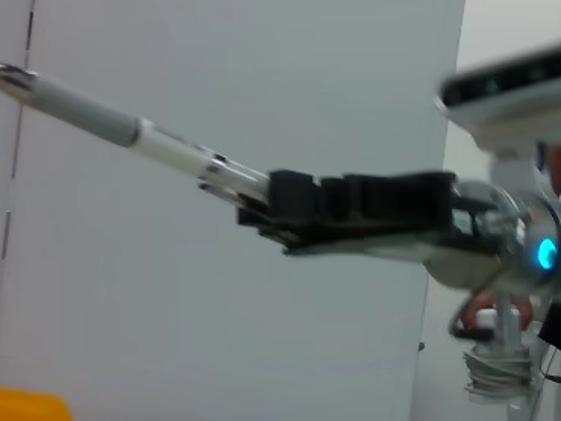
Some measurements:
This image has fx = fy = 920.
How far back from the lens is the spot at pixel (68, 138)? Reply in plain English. It's roughly 893 millimetres from the lens.
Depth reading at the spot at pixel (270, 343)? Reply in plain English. The depth is 871 millimetres.
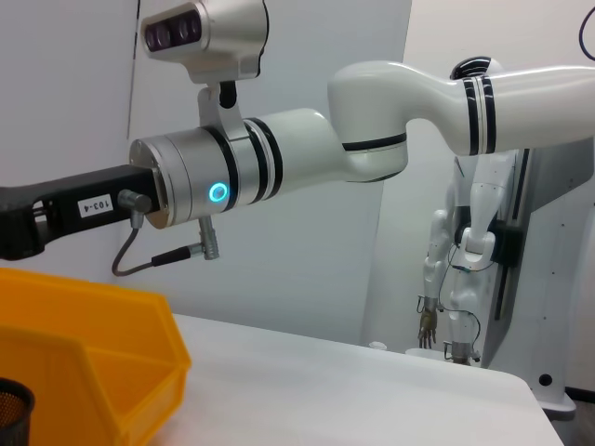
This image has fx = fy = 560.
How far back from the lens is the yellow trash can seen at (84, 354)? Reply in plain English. It's roughly 391 millimetres from the lens.
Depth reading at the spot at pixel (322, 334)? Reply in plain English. The depth is 897 millimetres.
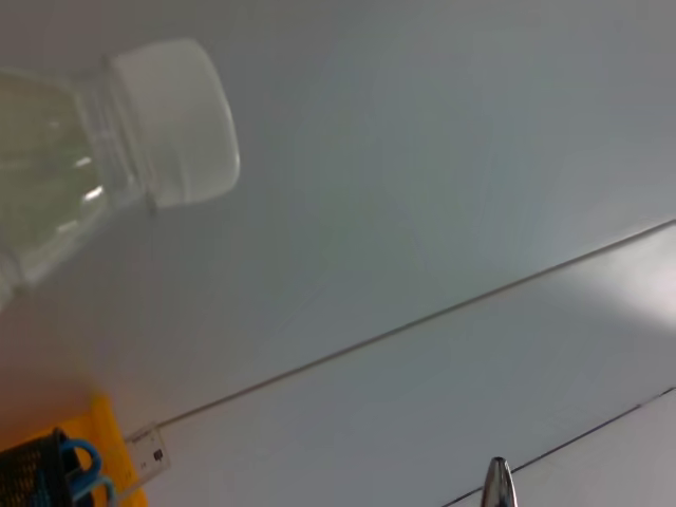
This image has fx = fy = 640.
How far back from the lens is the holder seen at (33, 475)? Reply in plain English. It's roughly 293 millimetres from the lens.
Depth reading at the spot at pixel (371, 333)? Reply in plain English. The depth is 613 millimetres.
